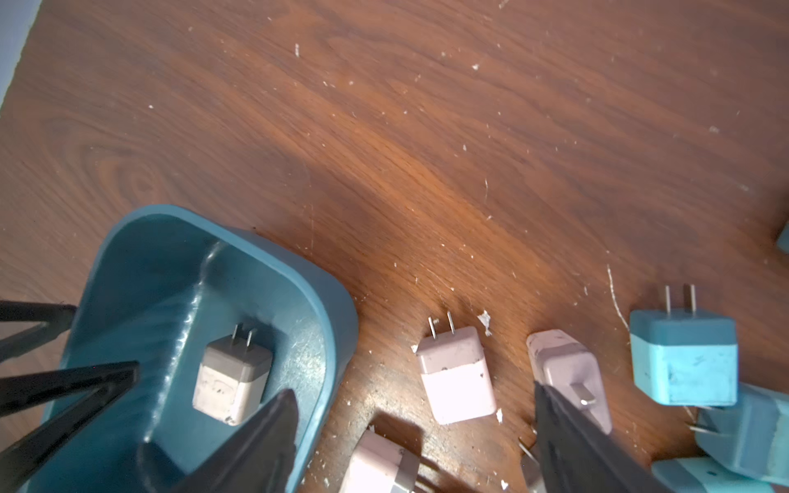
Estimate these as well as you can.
<question>Sweeping left in the camera image, does the gripper travel away from or toward the teal plug at pixel <683, 344>?</question>
<answer>Away from</answer>
<question>Suppose the teal plug at pixel <683, 344> was the goal and the gripper had been traveling to the left as the camera sees it. Has it overshot or stopped short?</question>
<answer>Overshot</answer>
